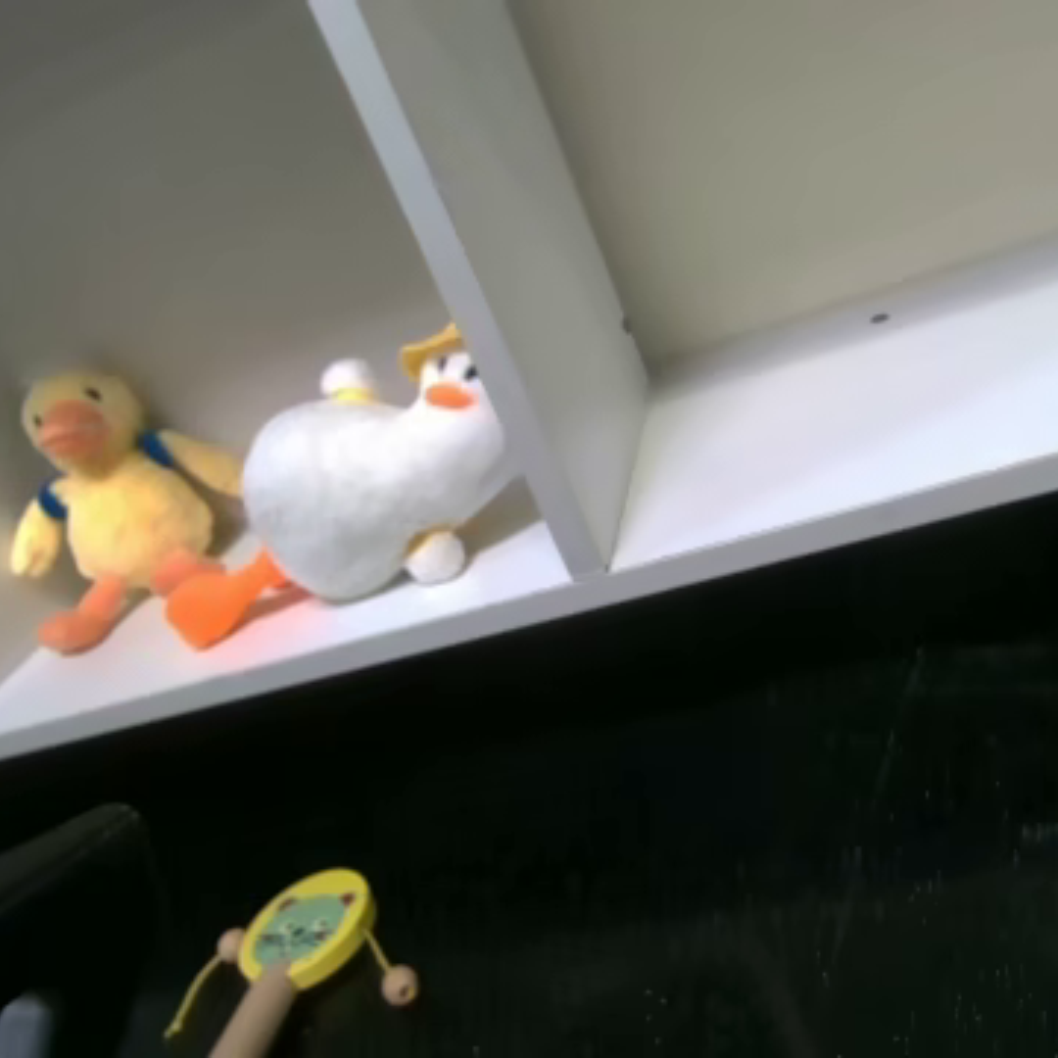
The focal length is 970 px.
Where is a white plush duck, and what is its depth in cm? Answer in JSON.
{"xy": [368, 474], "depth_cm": 34.2}
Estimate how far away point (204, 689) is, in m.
0.370
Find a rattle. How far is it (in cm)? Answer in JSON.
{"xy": [310, 930], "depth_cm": 34.0}
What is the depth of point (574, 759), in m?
0.385
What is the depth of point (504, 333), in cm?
28.9
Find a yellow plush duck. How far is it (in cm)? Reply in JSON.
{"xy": [121, 501], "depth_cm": 44.6}
